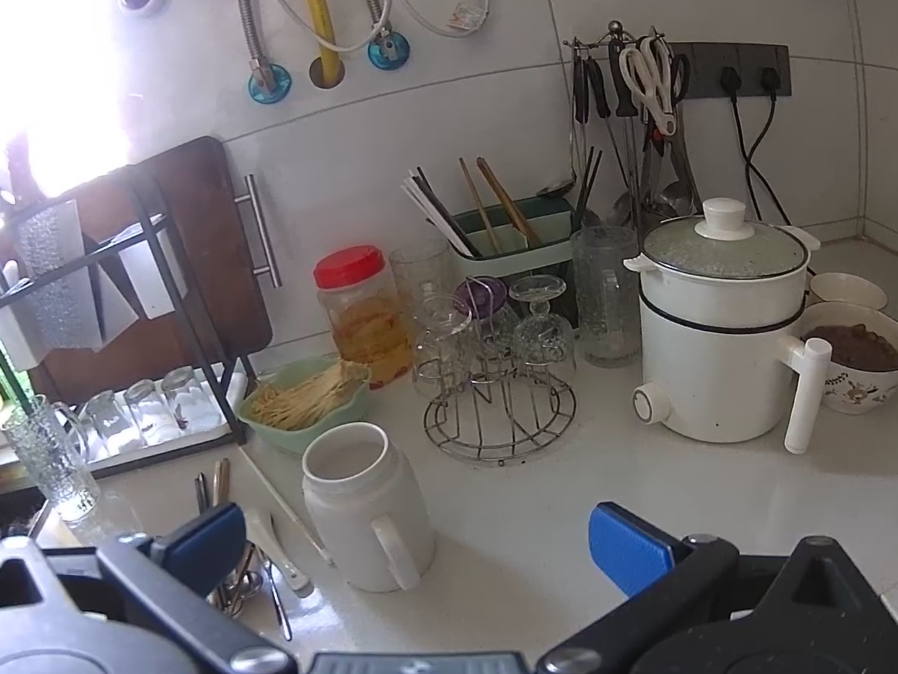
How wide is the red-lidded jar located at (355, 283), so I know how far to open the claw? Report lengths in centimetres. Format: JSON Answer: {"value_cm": 9.8}
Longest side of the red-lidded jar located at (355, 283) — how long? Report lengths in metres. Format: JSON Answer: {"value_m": 0.189}
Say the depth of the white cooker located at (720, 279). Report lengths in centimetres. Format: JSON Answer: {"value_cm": 38.3}
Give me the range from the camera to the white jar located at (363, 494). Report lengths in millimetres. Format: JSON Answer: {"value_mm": 377}
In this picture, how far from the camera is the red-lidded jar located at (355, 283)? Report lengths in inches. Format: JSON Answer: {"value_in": 25.9}
